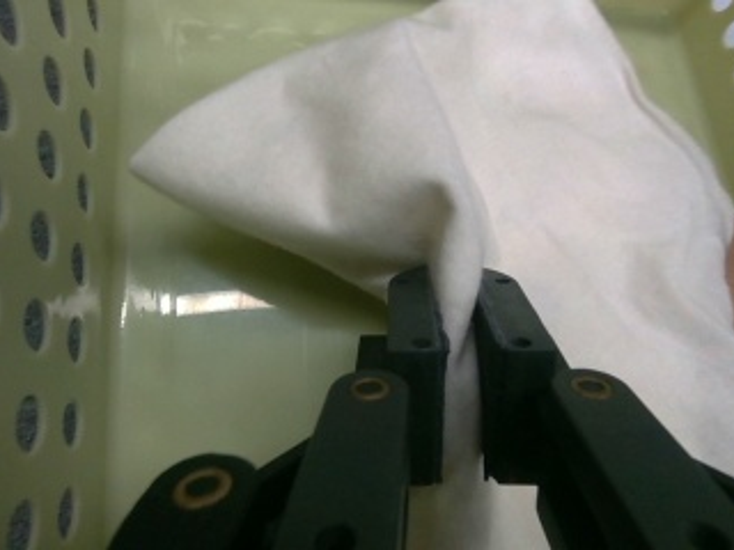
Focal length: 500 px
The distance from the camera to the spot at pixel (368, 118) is 9.6 centimeters.
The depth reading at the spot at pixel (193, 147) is 9.4 centimeters.
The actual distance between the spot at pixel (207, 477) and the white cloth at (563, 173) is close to 11.2 centimeters.
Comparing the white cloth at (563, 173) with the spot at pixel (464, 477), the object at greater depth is the white cloth at (563, 173).
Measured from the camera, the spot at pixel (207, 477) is 5.8 centimeters away.
